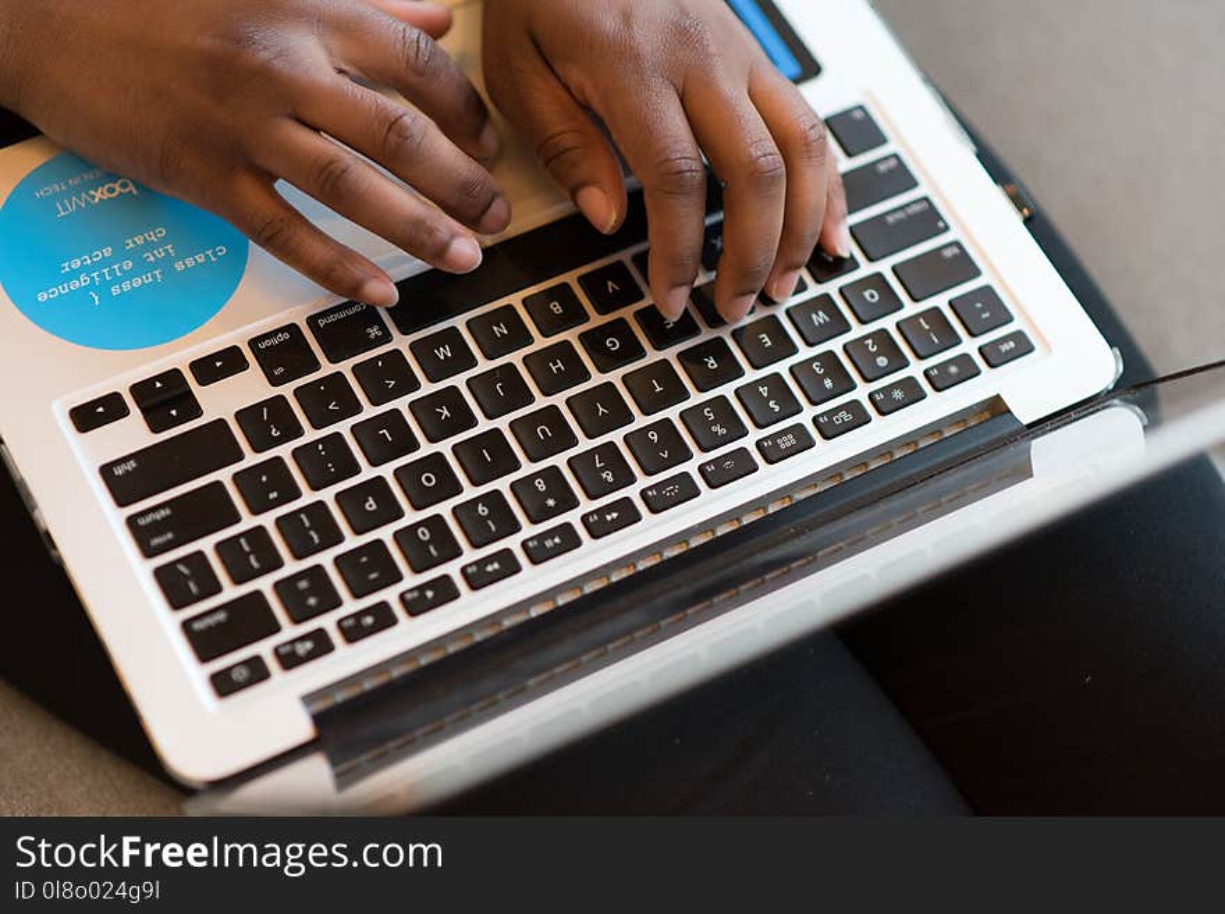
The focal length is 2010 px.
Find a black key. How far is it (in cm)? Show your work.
Position in the image: (171, 462)
Edge pixels: (107, 487), (235, 438)
Apparent span = √((235 - 107)² + (487 - 438)²) = 137 px
Physical span ≈ 4.2 cm
Depth = focal length · physical span / apparent span = 2010 · 4.2 / 137 = 61.6 cm
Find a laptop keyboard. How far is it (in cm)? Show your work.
Position in the image: (521, 420)
Edge pixels: (131, 539), (980, 274)
Apparent span = √((980 - 131)² + (539 - 274)²) = 889 px
Physical span ≈ 27.9 cm
Depth = focal length · physical span / apparent span = 2010 · 27.9 / 889 = 63.1 cm
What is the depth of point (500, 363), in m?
0.639
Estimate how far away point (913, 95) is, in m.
0.688
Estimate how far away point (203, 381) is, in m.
0.627
